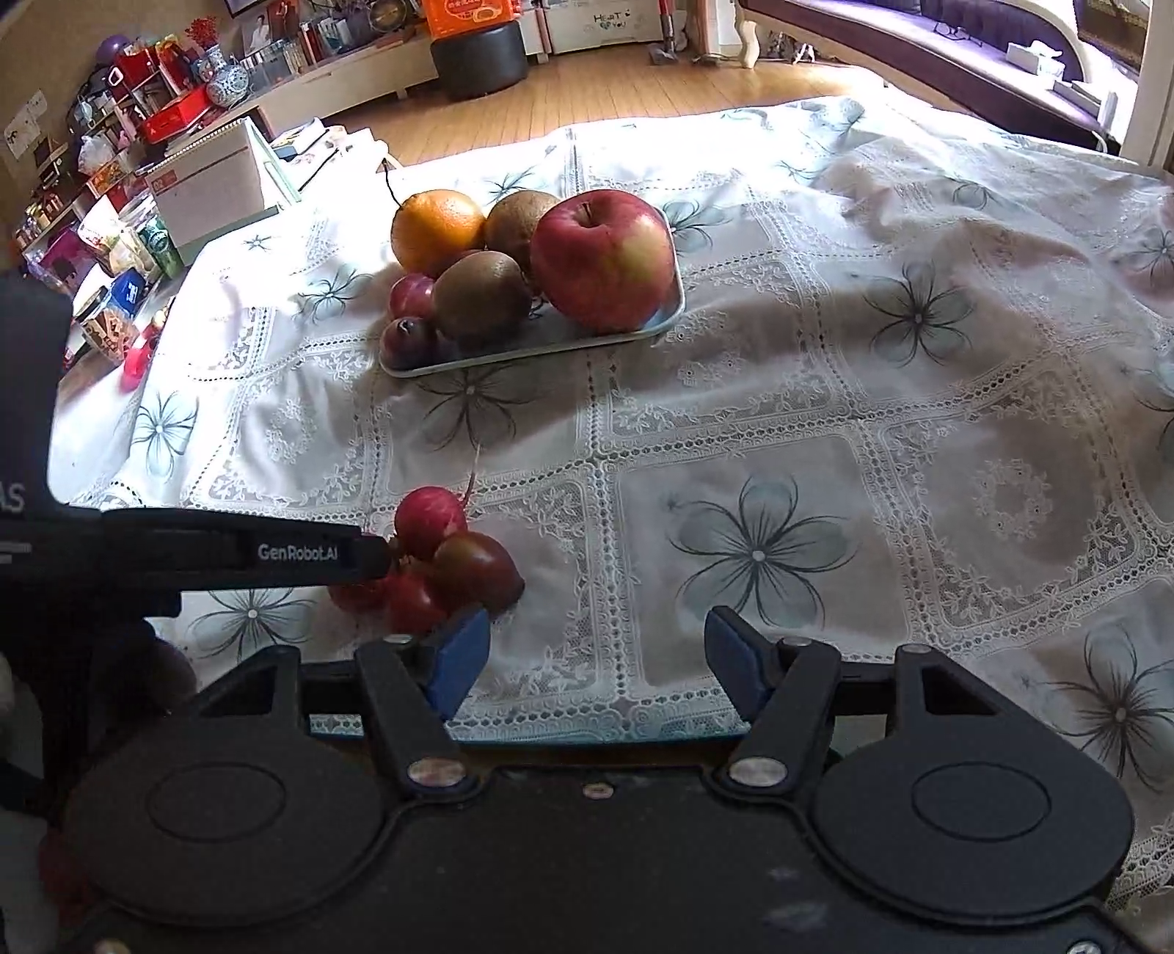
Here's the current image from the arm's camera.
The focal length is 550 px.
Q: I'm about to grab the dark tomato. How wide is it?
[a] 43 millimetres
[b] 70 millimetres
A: a
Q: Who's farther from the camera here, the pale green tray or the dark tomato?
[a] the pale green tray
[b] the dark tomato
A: a
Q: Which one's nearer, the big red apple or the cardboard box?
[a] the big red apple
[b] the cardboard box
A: a
